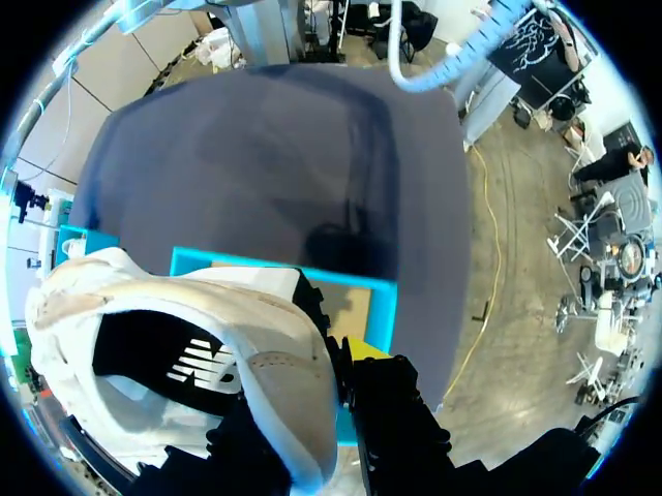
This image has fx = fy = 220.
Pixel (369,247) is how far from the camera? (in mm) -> 452
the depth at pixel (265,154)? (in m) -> 0.474
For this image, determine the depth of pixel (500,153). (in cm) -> 134.3
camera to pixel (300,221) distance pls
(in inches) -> 18.0
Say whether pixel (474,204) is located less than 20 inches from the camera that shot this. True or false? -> False
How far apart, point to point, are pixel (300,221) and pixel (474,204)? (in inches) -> 55.0
